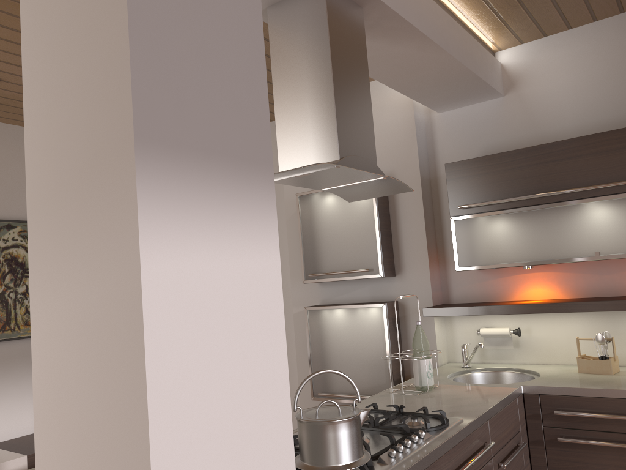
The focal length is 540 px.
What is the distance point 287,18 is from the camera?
1861mm

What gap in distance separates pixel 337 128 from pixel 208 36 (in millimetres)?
627

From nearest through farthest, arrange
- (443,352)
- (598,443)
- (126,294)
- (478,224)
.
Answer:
1. (126,294)
2. (598,443)
3. (478,224)
4. (443,352)

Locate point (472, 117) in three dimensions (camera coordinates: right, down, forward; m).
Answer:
(0.95, -0.70, 3.24)

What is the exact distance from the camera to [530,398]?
8.11 feet

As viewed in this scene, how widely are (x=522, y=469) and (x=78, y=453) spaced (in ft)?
6.50

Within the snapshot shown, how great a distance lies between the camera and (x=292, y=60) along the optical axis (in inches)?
72.6

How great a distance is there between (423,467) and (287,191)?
2511 millimetres

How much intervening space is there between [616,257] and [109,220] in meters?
2.32

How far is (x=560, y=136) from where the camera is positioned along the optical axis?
295cm

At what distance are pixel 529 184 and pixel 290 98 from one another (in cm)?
148

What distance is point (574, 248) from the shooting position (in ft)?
8.56

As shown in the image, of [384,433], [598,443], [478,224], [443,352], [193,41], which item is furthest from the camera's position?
[443,352]

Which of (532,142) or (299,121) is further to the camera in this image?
(532,142)

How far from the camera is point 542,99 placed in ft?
9.87

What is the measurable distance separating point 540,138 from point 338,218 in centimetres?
125

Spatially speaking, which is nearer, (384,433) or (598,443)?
(384,433)

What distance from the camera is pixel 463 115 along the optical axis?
129 inches

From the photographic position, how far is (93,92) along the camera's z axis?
1082 millimetres

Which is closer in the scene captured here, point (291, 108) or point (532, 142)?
point (291, 108)

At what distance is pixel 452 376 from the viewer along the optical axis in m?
2.91

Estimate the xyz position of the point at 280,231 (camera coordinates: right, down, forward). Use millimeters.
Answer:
(-241, -30, 4079)

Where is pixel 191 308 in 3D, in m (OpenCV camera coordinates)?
(-0.24, 0.14, 1.06)
